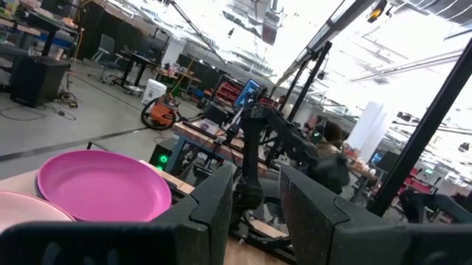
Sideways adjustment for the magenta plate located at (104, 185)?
It comes to 9.3 in to the left.
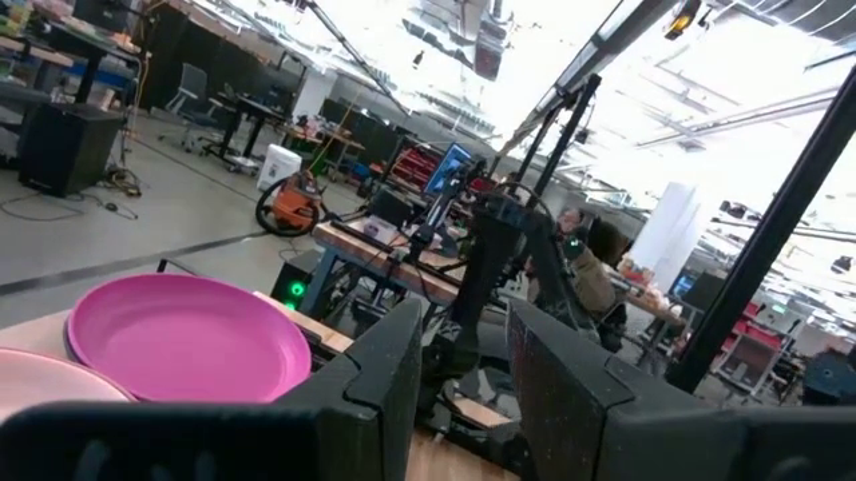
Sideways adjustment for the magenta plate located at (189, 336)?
It comes to 9.4 in to the left.
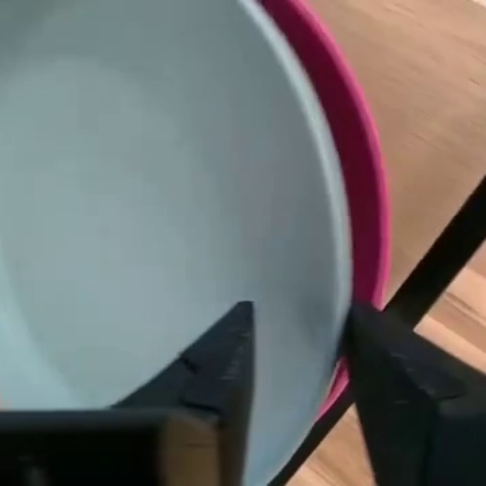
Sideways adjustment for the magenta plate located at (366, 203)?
It comes to 0.8 in to the right.
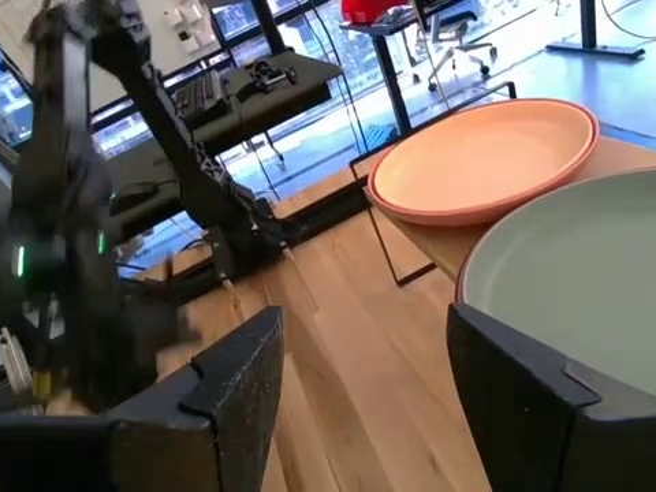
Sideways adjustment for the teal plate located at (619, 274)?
It comes to 6.5 in to the right.
